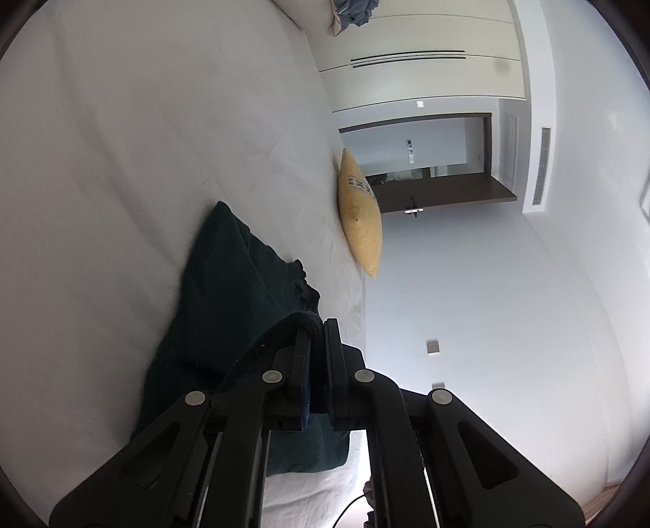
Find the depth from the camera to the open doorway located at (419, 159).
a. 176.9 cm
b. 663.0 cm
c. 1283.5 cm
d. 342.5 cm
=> d. 342.5 cm
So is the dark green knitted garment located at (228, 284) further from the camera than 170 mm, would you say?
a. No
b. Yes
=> b. Yes
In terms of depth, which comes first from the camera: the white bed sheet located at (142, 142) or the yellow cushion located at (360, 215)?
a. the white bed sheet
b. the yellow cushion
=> a. the white bed sheet
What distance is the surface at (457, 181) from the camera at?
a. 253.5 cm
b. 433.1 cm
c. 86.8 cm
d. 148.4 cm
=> a. 253.5 cm
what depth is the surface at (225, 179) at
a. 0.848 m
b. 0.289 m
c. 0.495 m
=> b. 0.289 m
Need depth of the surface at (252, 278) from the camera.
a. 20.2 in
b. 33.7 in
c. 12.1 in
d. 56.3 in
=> c. 12.1 in
